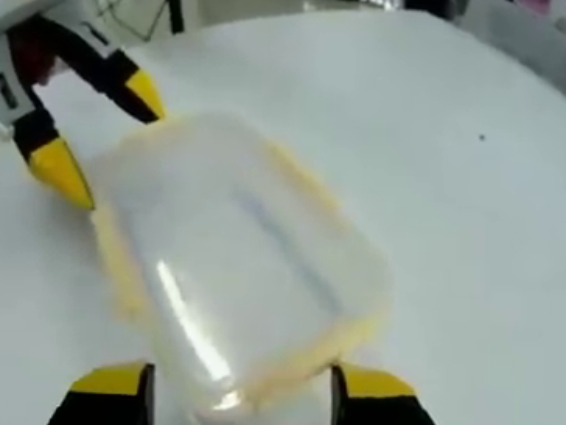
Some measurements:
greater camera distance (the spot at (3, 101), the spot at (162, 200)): spot at (162, 200)
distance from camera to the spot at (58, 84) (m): 0.409
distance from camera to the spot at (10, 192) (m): 0.251
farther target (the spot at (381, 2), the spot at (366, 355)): spot at (381, 2)
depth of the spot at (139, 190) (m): 0.255
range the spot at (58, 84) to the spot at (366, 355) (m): 0.549
